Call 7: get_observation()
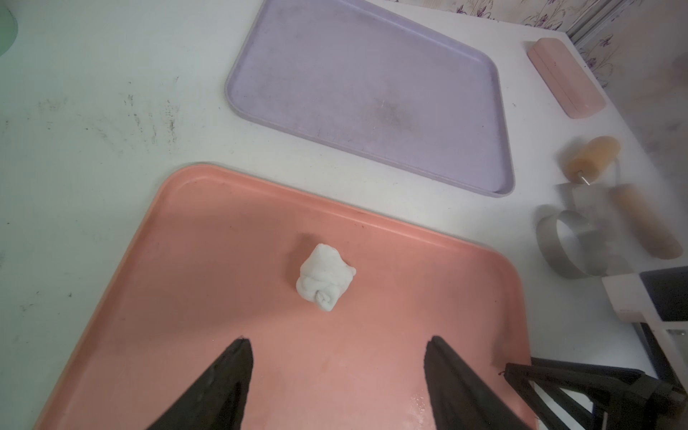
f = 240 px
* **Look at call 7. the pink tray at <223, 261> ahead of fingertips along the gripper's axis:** 4 inches
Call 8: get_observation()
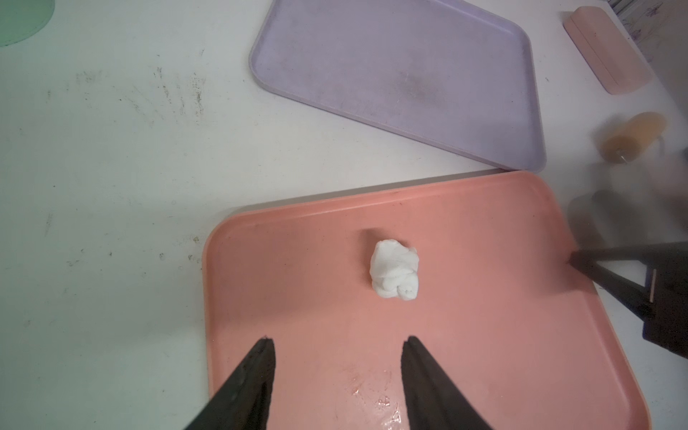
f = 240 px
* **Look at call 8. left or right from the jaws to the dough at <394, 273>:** Right
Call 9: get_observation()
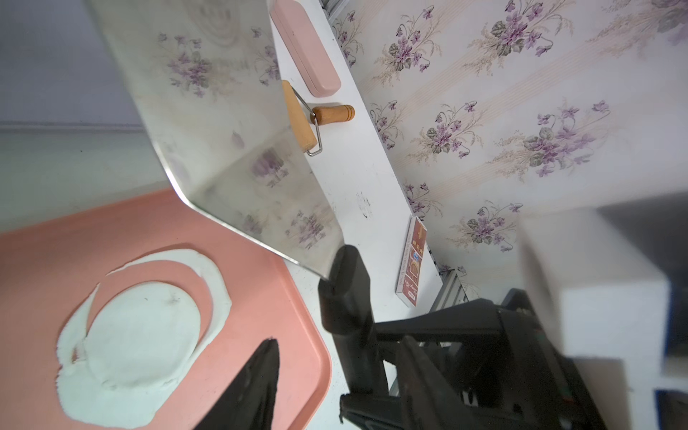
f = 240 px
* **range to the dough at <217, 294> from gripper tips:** 8 inches
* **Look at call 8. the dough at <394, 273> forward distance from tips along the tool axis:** 4 inches
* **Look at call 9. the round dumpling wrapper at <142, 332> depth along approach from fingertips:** 3 inches
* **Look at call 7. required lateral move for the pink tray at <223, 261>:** Left
